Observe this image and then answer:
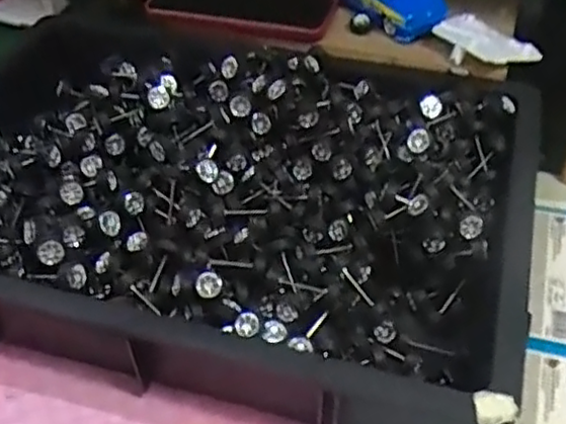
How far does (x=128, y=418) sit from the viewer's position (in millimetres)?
464

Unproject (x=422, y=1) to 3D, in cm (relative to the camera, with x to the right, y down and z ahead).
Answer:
(12.4, -18.7, 63.1)

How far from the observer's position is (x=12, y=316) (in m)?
0.453

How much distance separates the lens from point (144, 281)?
0.453 m

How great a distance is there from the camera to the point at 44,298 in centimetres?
42.5

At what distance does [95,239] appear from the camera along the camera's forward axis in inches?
18.31

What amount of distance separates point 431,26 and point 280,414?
37.0cm

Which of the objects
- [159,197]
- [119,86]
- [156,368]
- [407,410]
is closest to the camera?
[407,410]

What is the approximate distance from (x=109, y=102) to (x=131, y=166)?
0.057 m

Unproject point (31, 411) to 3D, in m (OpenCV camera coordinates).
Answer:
(-0.175, 0.139, 0.476)

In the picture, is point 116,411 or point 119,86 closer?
point 116,411

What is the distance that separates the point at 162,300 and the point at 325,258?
124 millimetres

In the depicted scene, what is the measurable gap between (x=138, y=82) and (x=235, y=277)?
225mm

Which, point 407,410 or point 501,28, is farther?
point 501,28

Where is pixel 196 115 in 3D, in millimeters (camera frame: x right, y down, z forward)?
(-65, -73, 528)

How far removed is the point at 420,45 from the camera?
2.053 feet

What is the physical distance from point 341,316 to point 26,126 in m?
0.311

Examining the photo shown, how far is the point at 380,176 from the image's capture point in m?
0.534

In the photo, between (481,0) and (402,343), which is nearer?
(402,343)

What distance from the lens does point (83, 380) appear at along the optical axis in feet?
1.614

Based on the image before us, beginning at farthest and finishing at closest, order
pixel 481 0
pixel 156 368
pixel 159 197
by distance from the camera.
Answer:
pixel 481 0
pixel 159 197
pixel 156 368

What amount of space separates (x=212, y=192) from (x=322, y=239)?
0.088 metres

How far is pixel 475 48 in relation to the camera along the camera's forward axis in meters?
0.598
